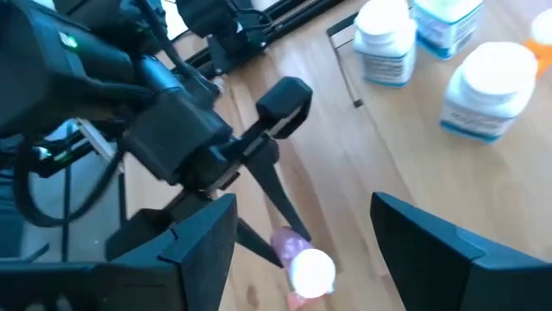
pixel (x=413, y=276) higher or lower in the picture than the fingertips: Lower
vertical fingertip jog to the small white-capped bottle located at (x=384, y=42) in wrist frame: Up by 0.06 m
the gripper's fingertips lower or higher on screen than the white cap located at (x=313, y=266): Higher
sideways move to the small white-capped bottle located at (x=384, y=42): Right by 0.07 m
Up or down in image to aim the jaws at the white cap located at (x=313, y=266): Down
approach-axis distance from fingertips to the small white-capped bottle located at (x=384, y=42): 0.16 m
